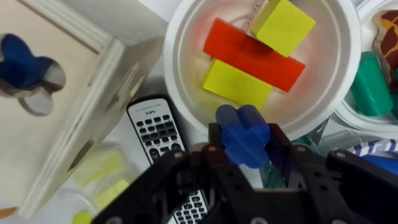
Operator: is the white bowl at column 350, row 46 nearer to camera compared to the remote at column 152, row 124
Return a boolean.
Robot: True
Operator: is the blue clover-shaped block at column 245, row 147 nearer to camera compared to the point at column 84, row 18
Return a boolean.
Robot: False
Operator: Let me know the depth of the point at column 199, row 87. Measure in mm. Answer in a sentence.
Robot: From where the picture was taken, the point at column 199, row 87 is about 221 mm away.
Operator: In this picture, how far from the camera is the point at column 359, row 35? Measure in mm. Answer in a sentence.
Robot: The z-distance from the camera to the point at column 359, row 35 is 171 mm.
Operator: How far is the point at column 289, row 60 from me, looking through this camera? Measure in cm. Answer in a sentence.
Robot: The camera sees the point at column 289, row 60 at a depth of 20.1 cm.
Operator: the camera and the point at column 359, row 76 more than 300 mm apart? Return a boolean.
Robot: False
